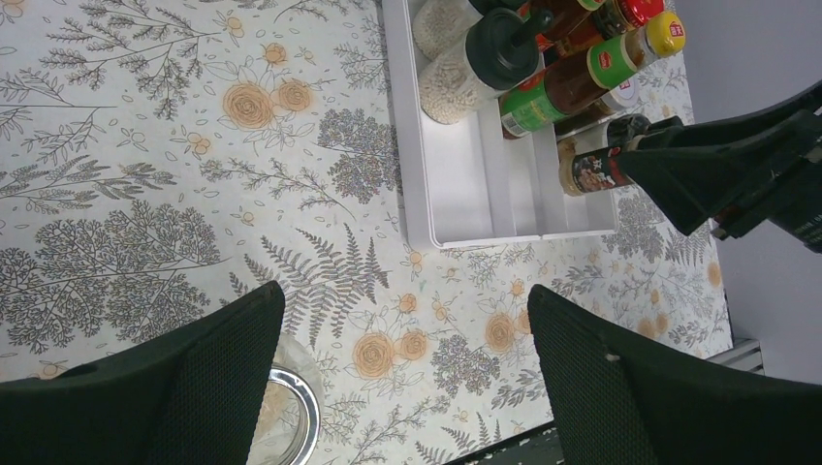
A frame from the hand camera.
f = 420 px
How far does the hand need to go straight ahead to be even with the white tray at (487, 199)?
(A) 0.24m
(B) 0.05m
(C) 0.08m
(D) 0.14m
A

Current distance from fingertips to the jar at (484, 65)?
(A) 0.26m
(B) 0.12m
A

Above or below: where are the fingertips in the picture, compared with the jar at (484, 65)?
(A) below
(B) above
A

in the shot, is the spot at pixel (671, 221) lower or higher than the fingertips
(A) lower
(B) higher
B

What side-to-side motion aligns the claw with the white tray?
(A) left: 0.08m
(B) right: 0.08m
B

